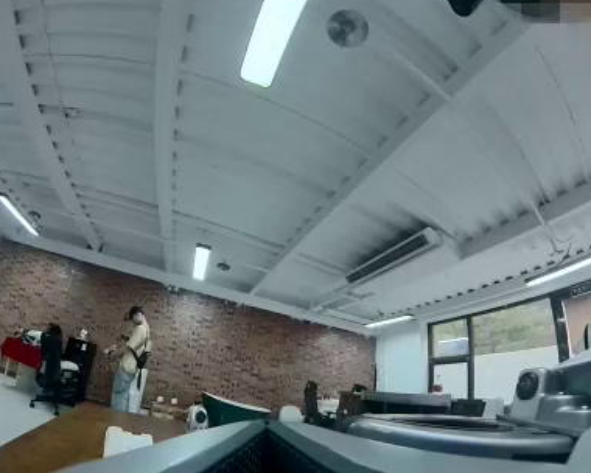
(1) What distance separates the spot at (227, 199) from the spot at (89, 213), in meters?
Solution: approx. 2.209 meters
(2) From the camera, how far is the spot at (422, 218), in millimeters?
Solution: approx. 2416 millimeters
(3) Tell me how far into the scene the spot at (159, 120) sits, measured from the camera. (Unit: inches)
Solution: approx. 61.4 inches
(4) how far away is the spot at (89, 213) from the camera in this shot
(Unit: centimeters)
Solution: approx. 271.6 centimeters
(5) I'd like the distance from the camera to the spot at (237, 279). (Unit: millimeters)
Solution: approx. 4217 millimeters
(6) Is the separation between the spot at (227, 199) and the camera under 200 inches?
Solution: yes
